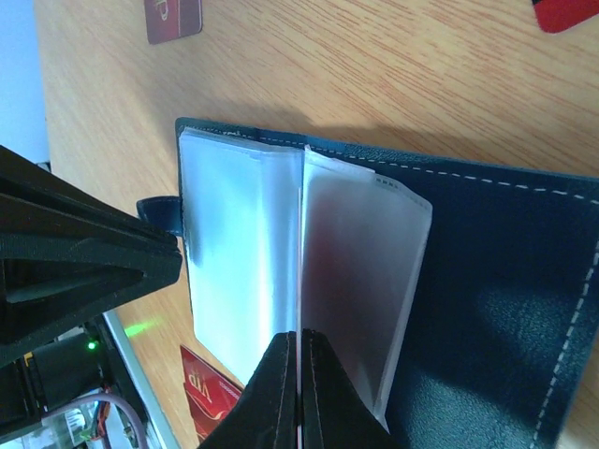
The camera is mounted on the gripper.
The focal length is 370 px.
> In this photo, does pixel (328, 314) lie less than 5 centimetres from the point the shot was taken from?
No.
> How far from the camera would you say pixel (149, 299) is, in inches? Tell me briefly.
Pixel (149, 299) appears at a camera distance of 10.6 inches.
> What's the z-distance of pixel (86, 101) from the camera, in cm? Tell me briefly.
Pixel (86, 101) has a depth from the camera of 28.8 centimetres.
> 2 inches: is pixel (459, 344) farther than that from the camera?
Yes.
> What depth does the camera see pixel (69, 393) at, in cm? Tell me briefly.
Measured from the camera, pixel (69, 393) is 35.8 centimetres away.
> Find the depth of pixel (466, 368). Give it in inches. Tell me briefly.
The estimated depth of pixel (466, 368) from the camera is 3.3 inches.
